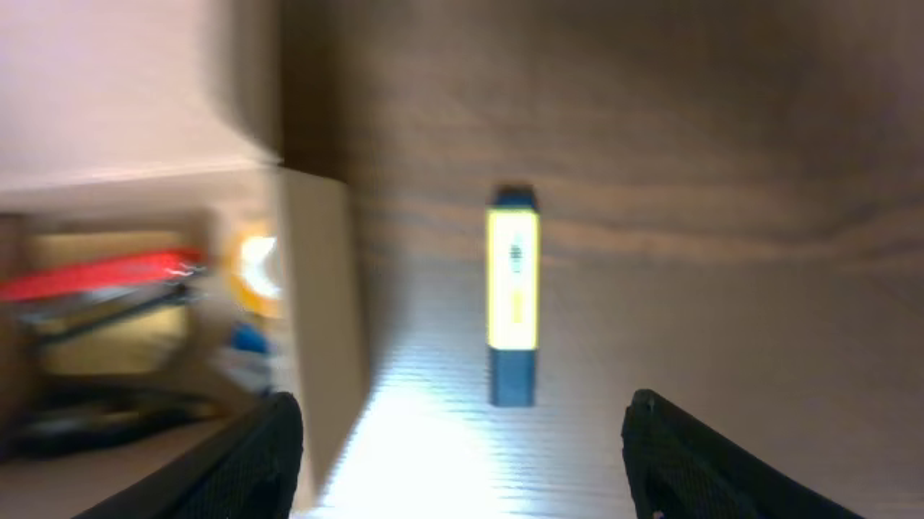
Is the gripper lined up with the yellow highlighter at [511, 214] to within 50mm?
Yes
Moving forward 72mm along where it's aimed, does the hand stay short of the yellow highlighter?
Yes
